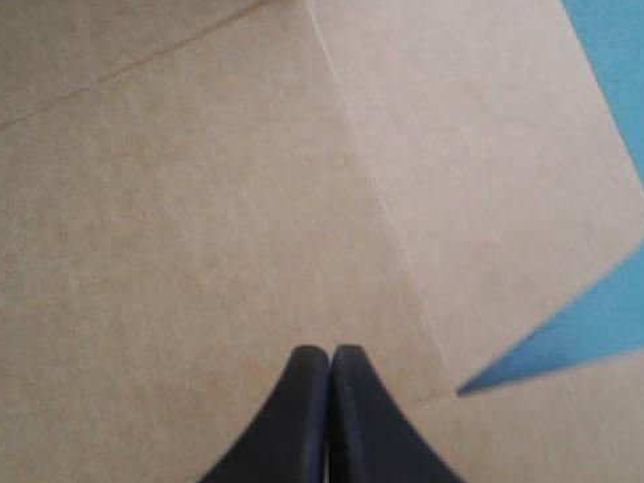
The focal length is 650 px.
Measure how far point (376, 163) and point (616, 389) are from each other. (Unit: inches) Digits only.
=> 6.2
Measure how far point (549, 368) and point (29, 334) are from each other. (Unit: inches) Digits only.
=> 10.1
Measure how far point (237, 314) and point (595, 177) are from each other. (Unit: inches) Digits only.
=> 7.8
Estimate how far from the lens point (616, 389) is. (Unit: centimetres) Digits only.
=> 31.1
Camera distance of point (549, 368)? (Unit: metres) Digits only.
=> 0.320
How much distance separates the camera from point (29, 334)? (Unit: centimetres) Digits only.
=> 33.1
